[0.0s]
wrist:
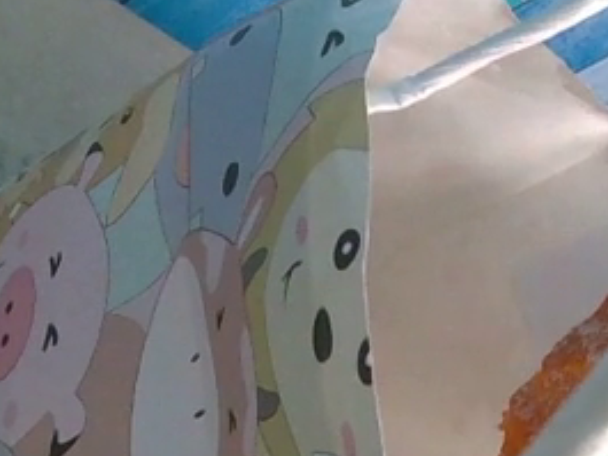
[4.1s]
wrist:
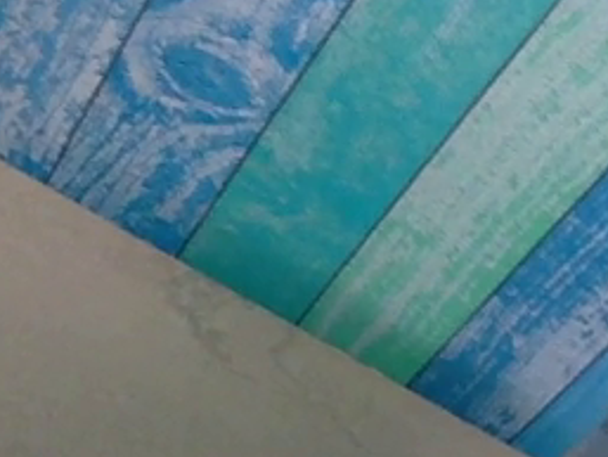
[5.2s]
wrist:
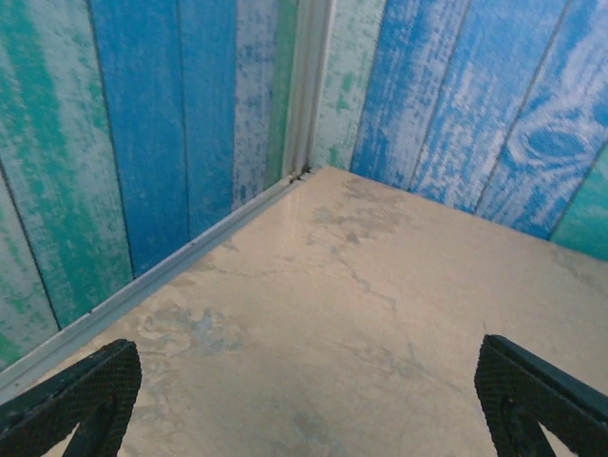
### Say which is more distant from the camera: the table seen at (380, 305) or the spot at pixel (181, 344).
table seen at (380, 305)

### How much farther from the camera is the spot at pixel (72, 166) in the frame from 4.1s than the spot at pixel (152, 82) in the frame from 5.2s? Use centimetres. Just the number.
28.7

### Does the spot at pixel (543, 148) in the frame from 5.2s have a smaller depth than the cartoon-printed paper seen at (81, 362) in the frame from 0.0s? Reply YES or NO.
NO

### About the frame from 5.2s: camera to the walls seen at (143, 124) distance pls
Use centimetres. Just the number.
32.5

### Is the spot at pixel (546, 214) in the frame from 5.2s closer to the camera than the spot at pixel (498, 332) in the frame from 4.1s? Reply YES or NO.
YES

